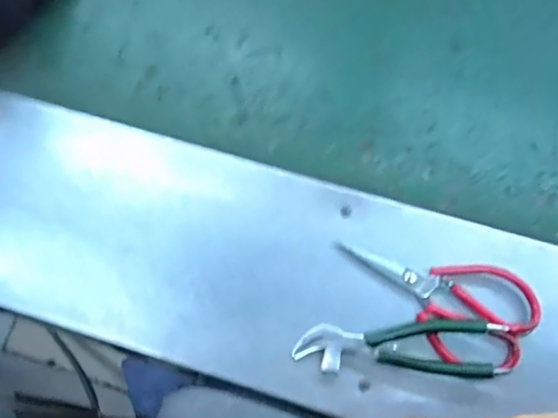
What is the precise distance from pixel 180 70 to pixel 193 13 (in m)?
0.080

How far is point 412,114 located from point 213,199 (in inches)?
9.98

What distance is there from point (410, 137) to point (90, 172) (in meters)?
0.363

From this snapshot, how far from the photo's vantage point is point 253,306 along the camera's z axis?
0.505m

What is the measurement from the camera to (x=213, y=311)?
1.649ft

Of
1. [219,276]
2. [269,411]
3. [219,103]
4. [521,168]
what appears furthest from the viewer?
[219,103]

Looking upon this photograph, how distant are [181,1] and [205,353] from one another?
0.459 m

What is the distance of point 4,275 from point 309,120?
1.242 ft

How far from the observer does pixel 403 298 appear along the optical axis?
490 mm

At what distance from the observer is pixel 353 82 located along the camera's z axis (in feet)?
2.083

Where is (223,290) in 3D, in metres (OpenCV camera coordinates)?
(-0.058, 0.086, 0.513)

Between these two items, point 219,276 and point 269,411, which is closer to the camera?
point 269,411

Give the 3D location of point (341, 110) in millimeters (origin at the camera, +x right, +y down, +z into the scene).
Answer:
(74, -112, 622)

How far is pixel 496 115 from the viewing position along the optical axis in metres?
0.600

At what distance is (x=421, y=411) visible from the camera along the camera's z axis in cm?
44.8

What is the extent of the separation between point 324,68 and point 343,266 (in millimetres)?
260

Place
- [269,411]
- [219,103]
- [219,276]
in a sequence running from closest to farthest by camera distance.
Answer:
1. [269,411]
2. [219,276]
3. [219,103]

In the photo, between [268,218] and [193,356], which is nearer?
[193,356]

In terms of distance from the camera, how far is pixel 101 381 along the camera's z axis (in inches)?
46.02

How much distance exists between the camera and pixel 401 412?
44.9 cm

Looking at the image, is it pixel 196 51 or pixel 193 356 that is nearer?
pixel 193 356

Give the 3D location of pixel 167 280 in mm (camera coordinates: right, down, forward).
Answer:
(-116, 77, 518)

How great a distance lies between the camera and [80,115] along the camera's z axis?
1.912ft
